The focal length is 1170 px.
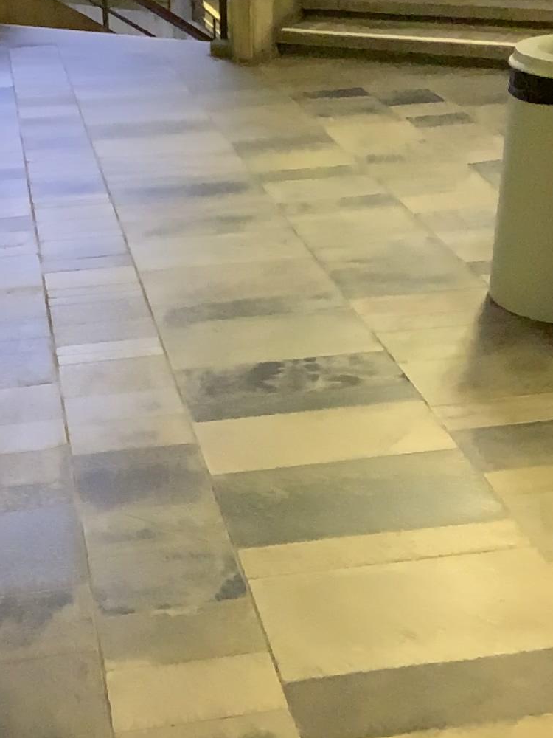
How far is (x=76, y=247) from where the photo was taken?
13.1ft

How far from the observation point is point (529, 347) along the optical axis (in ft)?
10.8

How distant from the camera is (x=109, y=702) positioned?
1995 millimetres

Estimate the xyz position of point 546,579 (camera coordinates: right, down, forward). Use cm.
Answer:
(52, 41, 232)

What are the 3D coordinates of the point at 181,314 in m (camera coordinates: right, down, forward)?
(-0.28, -0.16, 3.49)

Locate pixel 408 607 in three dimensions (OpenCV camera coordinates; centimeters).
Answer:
(25, 45, 224)

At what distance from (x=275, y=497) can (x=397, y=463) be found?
0.31m

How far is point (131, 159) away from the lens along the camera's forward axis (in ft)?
16.0

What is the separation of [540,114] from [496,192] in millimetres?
297

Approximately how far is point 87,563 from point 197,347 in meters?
1.04

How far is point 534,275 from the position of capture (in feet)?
11.2

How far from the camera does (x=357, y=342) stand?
331 centimetres

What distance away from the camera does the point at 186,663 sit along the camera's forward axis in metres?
2.09

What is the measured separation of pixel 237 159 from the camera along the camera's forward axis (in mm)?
4855

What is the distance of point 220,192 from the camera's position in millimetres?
4502
